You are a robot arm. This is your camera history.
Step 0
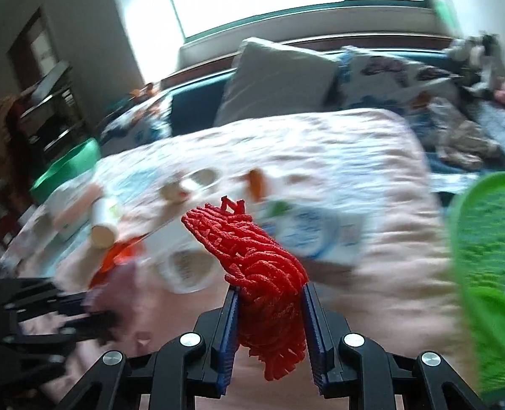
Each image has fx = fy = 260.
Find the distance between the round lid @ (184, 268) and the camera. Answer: Roughly 26.1 centimetres
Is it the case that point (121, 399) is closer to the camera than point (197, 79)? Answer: Yes
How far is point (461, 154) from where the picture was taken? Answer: Roughly 72.9 centimetres
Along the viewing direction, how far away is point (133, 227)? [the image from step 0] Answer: Roughly 42.5 centimetres
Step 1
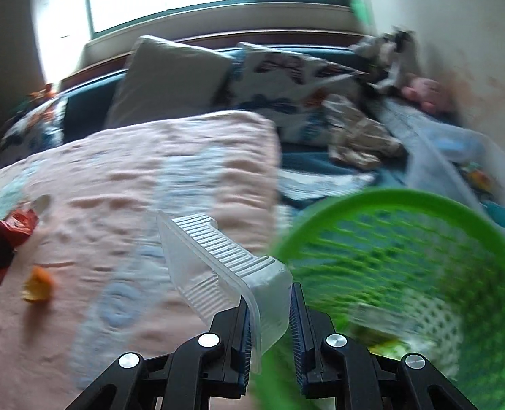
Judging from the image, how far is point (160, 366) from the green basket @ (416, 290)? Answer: Roughly 32.7 centimetres
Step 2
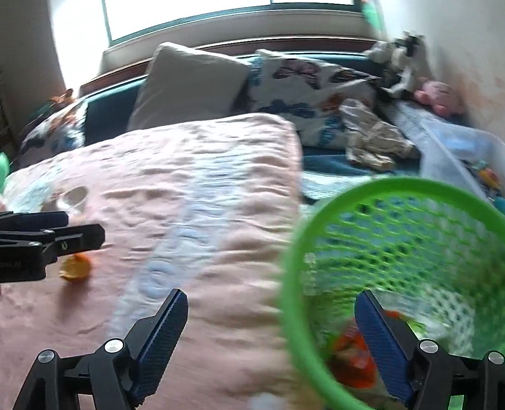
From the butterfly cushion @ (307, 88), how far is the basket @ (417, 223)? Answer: Roughly 94.5 centimetres
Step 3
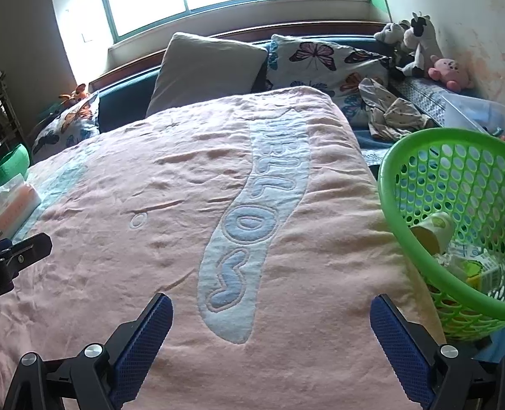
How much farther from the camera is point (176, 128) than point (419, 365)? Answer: Roughly 44.7 centimetres
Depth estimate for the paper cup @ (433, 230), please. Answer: Roughly 26.9 centimetres
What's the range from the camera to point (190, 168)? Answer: Roughly 36.7 centimetres
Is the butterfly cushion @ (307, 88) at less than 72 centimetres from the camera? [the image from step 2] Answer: No
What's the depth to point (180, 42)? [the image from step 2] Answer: Roughly 160.4 centimetres
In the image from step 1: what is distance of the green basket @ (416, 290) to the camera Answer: Roughly 27.9 centimetres
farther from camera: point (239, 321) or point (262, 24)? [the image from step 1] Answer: Point (262, 24)
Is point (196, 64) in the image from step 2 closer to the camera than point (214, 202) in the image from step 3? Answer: No
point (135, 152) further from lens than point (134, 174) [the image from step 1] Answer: Yes
